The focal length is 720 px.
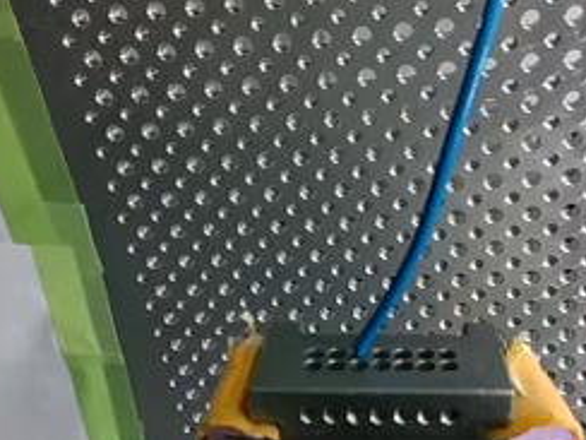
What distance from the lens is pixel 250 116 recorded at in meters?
0.386

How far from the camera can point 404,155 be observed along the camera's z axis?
0.378m

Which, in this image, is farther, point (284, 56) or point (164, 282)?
point (164, 282)

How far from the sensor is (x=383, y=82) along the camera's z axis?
36.4cm

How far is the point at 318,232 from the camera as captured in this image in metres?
0.409

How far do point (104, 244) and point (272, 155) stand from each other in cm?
12.1

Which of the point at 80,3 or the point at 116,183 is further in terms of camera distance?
the point at 116,183

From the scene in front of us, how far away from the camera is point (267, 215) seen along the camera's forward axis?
0.410 meters

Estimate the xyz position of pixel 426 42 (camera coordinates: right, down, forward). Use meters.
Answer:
(0.064, -0.086, 0.351)

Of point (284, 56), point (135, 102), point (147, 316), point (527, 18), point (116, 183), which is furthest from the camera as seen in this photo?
point (147, 316)

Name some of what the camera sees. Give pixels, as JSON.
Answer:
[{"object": "blue cable", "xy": [440, 181]}, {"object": "black connector", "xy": [383, 371]}]

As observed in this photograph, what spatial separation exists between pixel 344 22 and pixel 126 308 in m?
0.224

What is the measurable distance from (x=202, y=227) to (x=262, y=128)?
0.234 ft

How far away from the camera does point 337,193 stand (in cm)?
39.8

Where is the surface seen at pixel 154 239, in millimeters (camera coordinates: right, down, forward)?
(-80, 12, 432)

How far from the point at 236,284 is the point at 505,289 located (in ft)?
0.520

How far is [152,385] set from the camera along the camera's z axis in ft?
1.597

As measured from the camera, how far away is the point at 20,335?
491 mm
